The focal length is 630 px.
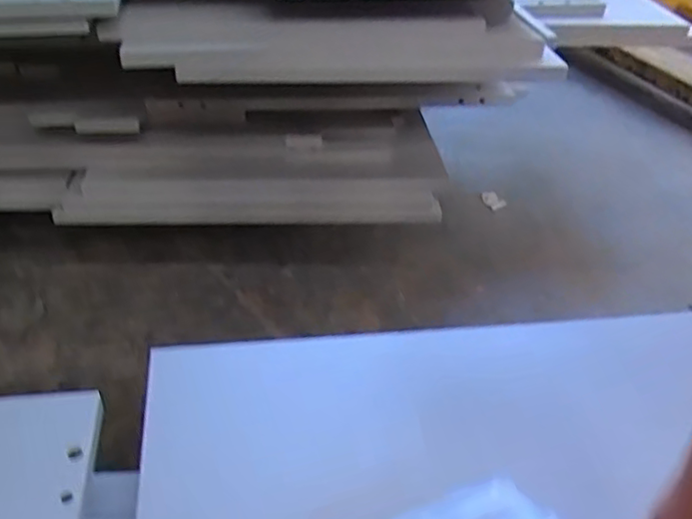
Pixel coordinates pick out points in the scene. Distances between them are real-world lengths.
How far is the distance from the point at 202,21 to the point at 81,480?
1.781 feet

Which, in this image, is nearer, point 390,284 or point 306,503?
point 306,503

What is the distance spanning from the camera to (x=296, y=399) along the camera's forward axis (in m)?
0.487

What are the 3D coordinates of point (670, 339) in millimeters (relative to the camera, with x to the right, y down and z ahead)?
(272, 68, 550)

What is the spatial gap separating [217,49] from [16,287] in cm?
50.1

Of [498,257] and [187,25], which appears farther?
[498,257]

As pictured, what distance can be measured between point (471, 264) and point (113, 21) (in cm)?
69.4

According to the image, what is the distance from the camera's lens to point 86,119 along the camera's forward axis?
82.5 cm

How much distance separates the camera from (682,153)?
4.497 feet

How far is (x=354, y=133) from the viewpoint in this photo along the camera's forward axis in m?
0.961

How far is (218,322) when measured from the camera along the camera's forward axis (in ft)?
2.917

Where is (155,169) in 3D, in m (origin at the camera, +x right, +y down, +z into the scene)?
(-0.265, -0.125, 0.863)

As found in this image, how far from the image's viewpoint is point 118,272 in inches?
37.65

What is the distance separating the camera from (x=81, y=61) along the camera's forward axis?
0.931 m

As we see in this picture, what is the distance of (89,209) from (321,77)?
374 mm

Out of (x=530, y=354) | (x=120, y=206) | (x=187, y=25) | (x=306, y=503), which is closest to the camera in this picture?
(x=306, y=503)

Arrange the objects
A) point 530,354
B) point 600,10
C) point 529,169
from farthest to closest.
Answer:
point 529,169, point 600,10, point 530,354

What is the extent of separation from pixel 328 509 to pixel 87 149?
61.9 cm

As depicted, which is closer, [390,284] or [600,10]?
[390,284]

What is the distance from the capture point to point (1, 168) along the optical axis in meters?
0.865

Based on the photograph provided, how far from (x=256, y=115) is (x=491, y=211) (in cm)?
48.2

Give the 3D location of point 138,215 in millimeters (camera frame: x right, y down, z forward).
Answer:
(-288, -61, 860)

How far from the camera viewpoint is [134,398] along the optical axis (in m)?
0.744
